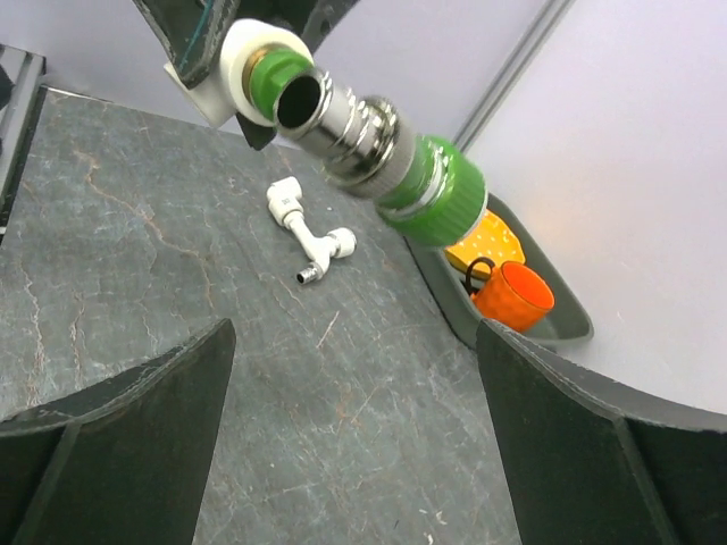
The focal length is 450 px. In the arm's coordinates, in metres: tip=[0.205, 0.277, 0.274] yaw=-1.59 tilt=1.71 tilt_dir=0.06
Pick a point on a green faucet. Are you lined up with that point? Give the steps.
Green faucet: pixel (375, 142)
Where the gripper would land if lowered straight down: below the image
Gap right in the image: about -0.028 m
Gap up in the image: about -0.006 m (as if seen from straight overhead; perspective puts the point's pixel above the landing spot)
Image right, in the arm's axes = (cos(yaw), sin(yaw)) = (cos(-1.59), sin(-1.59)) = (-0.019, -1.000)
Image up, in the arm's axes = (-sin(yaw), cos(yaw)) = (1.000, -0.019)
Move = gap right * image right + gap up * image up = -0.028 * (-0.019, -1.000) + (-0.006) * (1.000, -0.019) = (-0.005, 0.028) m
New position = tip + move = (0.205, 0.277) + (-0.005, 0.028) = (0.200, 0.305) m
Distance to move = sqrt((-0.005)^2 + 0.028^2) = 0.028 m
Lined up (within 0.02 m)? 0.028 >= 0.02, so no
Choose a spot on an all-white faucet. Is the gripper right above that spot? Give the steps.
All-white faucet: pixel (307, 233)
Where the gripper would land if lowered straight down: below the image
Gap right in the image: about 0.041 m
Gap up in the image: about 0.368 m
Image right, in the arm's axes = (cos(yaw), sin(yaw)) = (cos(-1.59), sin(-1.59)) = (-0.019, -1.000)
Image up, in the arm's axes = (-sin(yaw), cos(yaw)) = (1.000, -0.019)
Move = gap right * image right + gap up * image up = 0.041 * (-0.019, -1.000) + 0.368 * (1.000, -0.019) = (0.367, -0.048) m
New position = tip + move = (0.205, 0.277) + (0.367, -0.048) = (0.572, 0.229) m
Distance to move = sqrt(0.367^2 + (-0.048)^2) = 0.370 m
Lined up (within 0.02 m)? 0.370 >= 0.02, so no
